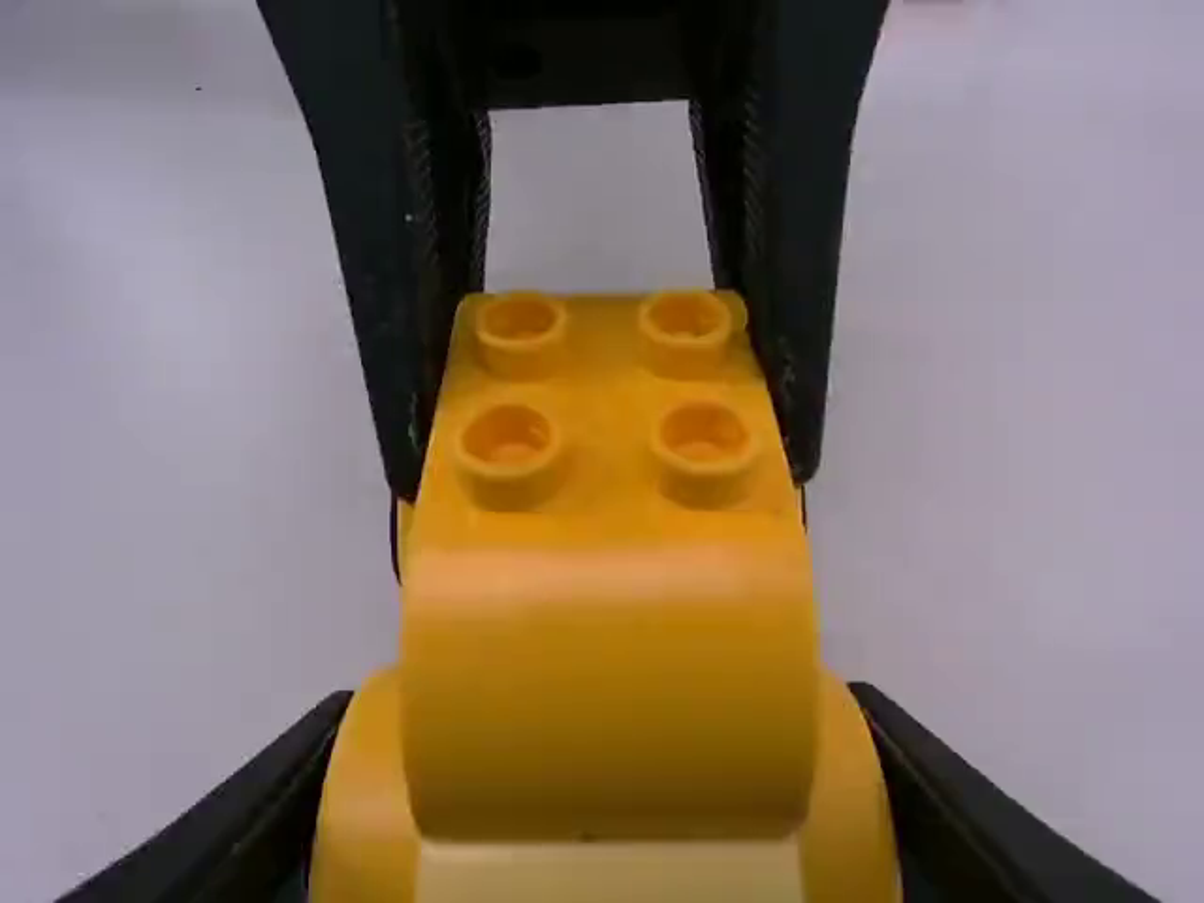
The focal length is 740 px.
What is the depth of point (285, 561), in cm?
12.9
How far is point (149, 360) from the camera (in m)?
0.17
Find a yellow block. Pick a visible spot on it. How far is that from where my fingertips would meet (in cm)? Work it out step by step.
Where the fingertips would meet: pixel (609, 730), depth ≈ 9.5 cm
Yellow block: pixel (612, 666), depth ≈ 5.9 cm
Ahead = object depth - fingertip depth = 5.9 - 9.5 = -3.6 cm
Right of the fingertips ≈ 0.0 cm
Down from the fingertips ≈ -1.8 cm
Distance = sqrt(ahead^2 + right^2 + down^2) = sqrt((-3.6)^2 + 0.0^2 + (-1.8)^2) = 4.0 cm
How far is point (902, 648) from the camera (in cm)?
12.2
